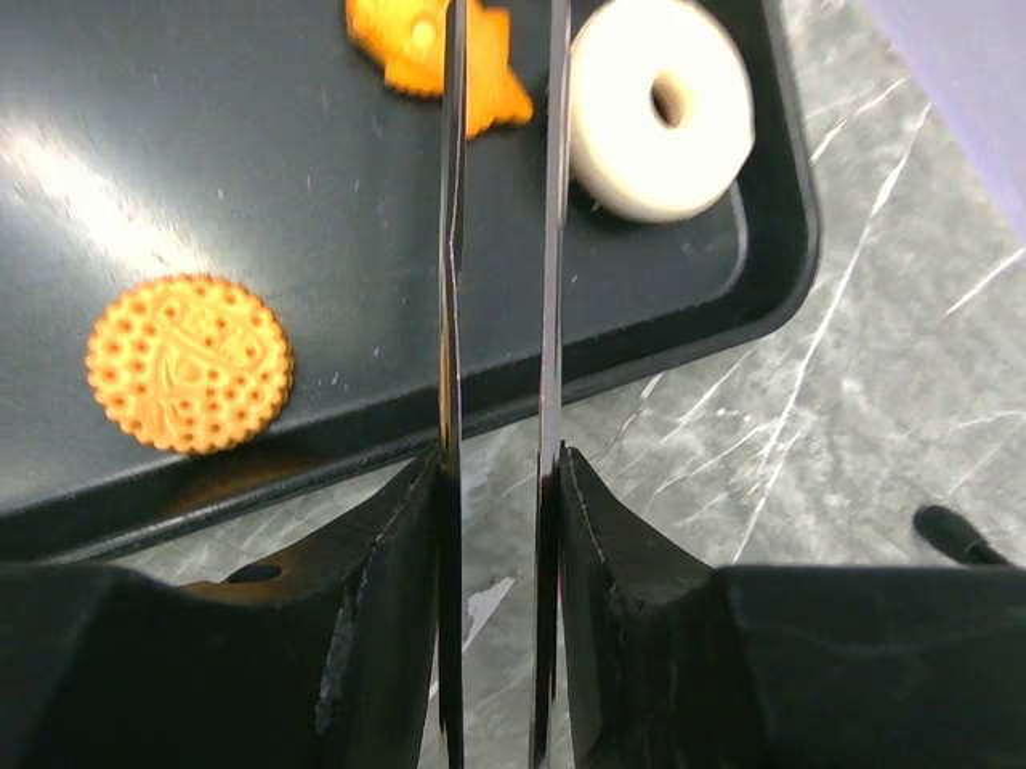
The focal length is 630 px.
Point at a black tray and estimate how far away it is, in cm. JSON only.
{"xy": [218, 136], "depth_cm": 17.3}
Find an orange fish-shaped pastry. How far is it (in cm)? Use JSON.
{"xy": [401, 32], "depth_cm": 17.9}
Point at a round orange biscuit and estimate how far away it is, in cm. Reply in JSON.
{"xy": [189, 356], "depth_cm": 16.1}
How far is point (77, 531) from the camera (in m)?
0.154
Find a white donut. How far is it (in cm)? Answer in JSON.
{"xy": [643, 55], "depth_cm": 19.1}
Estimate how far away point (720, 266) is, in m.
0.238
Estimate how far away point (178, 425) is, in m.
0.161
